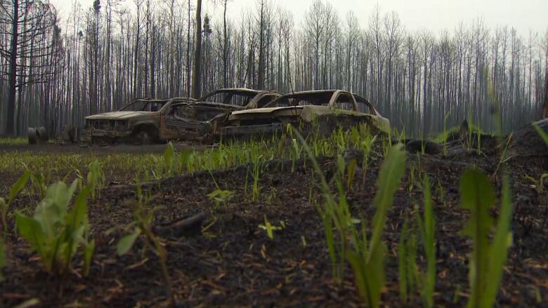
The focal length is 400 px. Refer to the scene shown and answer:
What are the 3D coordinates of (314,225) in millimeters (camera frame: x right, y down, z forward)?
(179, 317, 1769)

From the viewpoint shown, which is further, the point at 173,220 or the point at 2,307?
the point at 173,220

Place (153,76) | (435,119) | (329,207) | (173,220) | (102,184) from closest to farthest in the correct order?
(329,207) → (173,220) → (102,184) → (153,76) → (435,119)

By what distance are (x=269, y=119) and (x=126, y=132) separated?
7.05m

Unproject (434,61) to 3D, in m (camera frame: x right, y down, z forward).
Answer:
(19.02, -10.99, 47.31)

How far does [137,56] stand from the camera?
31750 millimetres

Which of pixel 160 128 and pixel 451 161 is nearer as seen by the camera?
pixel 451 161

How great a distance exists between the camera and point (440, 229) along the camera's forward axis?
168 centimetres

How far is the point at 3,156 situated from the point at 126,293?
8.84m

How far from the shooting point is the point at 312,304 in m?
1.09

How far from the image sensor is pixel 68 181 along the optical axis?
4410 mm

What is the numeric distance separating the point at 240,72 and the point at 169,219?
37.7 m

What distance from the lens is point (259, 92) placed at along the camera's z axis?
1070 cm

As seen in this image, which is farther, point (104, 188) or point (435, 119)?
point (435, 119)

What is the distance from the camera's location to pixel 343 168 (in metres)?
1.99

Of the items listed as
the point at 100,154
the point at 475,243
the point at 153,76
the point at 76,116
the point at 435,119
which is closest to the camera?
the point at 475,243

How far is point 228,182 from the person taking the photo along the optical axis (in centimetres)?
277

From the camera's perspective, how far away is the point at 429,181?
2299mm

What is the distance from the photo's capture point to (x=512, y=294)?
3.70 feet

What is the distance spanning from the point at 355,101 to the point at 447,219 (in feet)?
23.5

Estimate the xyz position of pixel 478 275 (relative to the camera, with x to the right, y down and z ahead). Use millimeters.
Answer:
(446, 265, 870)

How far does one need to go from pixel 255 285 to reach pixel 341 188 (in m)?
0.41

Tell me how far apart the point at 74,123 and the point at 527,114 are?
4645cm
